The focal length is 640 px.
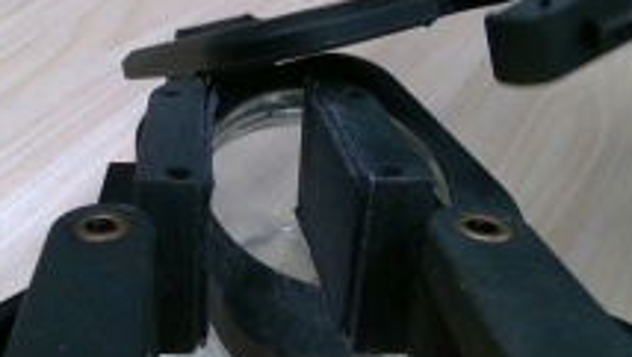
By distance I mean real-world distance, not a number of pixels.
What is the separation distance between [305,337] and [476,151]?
19.5 centimetres

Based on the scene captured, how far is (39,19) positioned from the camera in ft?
0.92

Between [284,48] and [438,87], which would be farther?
[438,87]

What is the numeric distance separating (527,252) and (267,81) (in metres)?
0.06

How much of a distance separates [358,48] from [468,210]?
0.24 meters

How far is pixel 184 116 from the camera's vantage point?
9.3 cm

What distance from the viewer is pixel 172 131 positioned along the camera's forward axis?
0.09 m

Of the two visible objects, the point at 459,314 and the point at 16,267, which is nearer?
the point at 459,314

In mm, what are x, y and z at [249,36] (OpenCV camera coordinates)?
(-11, -24, 105)

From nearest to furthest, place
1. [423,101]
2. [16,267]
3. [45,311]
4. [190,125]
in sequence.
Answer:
1. [45,311]
2. [190,125]
3. [16,267]
4. [423,101]

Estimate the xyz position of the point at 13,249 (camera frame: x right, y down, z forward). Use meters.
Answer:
(-0.102, 0.024, 0.206)

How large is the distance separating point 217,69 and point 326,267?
0.138 ft

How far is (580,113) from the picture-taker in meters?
0.31

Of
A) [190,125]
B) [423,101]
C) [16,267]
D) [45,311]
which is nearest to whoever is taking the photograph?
[45,311]

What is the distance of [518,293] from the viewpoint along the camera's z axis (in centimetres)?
6.6

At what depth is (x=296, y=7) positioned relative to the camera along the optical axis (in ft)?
1.07

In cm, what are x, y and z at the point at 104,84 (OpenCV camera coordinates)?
(-9.0, -4.0, 26.2)

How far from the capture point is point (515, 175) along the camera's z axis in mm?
280

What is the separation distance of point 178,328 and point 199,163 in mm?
21

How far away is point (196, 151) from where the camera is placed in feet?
0.27

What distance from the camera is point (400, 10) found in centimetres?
10.8

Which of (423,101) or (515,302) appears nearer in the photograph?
(515,302)

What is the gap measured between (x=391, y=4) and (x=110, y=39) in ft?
0.68
